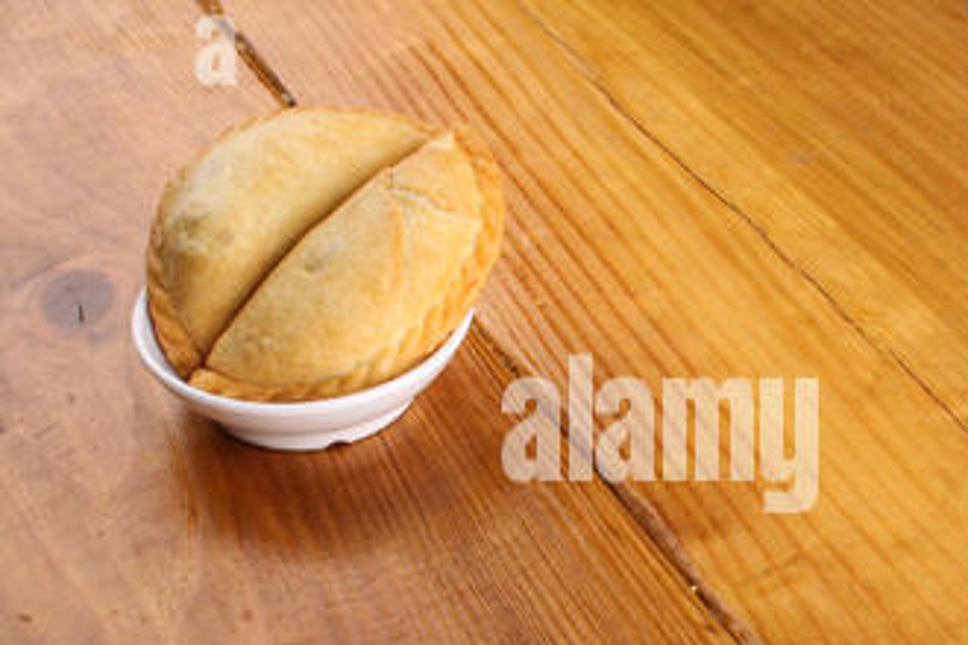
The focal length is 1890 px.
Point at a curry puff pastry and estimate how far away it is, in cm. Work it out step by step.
Location: (321, 253)
Opposite edges: (154, 318), (497, 183)
Apparent span = sqrt((497 - 154)^2 + (318 - 183)^2) = 369 px
Physical span: about 11.5 cm
Distance = focal length * physical span / apparent span = 1890 * 11.5 / 369 = 58.9 cm
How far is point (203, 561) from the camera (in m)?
0.595
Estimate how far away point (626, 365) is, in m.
0.658
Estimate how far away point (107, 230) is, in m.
0.689
